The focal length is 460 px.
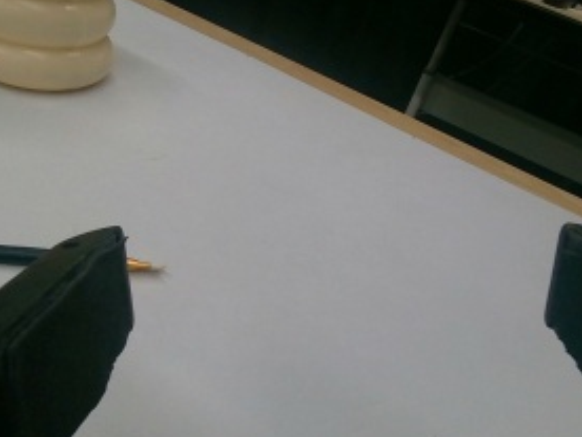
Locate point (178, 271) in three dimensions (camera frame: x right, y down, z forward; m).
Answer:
(-0.057, 0.027, 0.233)

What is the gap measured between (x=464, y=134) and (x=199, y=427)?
182.8cm

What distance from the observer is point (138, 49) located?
43.5 centimetres

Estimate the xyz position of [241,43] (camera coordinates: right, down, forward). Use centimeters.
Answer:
(-6.3, -22.4, 58.3)

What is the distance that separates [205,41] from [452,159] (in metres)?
0.291

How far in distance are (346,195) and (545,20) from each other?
40.98 inches

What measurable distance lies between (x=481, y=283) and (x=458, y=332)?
5.4 centimetres

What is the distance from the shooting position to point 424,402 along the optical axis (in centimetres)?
21.0

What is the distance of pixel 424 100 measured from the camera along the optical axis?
176.1 centimetres

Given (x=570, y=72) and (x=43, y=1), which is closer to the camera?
(x=43, y=1)

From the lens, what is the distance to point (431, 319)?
0.254 metres

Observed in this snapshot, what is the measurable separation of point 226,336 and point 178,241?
6.6cm

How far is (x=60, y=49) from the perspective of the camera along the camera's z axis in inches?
12.47

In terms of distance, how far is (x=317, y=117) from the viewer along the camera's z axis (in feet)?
1.389

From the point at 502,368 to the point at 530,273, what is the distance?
0.104 meters

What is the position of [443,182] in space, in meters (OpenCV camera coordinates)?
(0.131, -0.031, 0.389)

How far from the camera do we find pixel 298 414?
189mm

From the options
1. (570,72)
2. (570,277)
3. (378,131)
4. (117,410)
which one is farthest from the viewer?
(570,72)

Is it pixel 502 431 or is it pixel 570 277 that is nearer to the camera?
pixel 570 277

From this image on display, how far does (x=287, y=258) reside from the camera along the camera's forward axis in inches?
10.32

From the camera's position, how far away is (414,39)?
1.693m

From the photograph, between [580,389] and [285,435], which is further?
[580,389]

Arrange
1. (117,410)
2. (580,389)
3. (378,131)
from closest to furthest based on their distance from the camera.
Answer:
(117,410)
(580,389)
(378,131)
